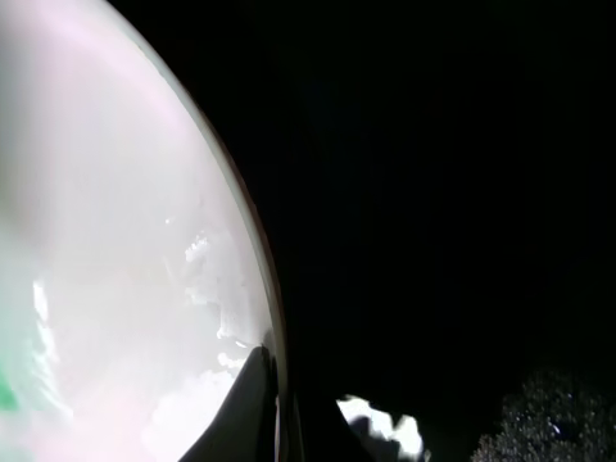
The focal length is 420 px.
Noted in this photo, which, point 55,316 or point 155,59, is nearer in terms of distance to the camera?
point 155,59

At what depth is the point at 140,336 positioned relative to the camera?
0.11 metres

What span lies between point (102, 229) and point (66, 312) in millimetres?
31

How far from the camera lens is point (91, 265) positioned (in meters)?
0.11

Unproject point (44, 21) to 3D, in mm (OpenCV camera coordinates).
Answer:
(-62, -49, 91)

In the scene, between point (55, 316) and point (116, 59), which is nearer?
point (116, 59)

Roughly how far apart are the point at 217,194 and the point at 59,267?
0.185ft

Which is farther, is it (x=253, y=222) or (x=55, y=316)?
(x=55, y=316)

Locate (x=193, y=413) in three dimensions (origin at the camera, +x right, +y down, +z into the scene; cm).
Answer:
(-3.1, 4.9, 10.9)

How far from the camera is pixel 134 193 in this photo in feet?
0.33

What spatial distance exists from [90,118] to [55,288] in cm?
5.1

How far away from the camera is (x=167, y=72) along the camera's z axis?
89 millimetres

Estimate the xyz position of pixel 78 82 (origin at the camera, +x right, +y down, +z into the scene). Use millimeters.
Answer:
(-55, -35, 94)

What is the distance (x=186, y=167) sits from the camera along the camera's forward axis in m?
0.09

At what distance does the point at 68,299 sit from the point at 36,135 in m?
0.05

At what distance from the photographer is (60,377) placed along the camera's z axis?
0.395 ft

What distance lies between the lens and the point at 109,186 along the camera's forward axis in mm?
101

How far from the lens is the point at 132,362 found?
11.2 cm

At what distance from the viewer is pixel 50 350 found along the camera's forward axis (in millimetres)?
119

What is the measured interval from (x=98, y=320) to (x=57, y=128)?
0.05 m
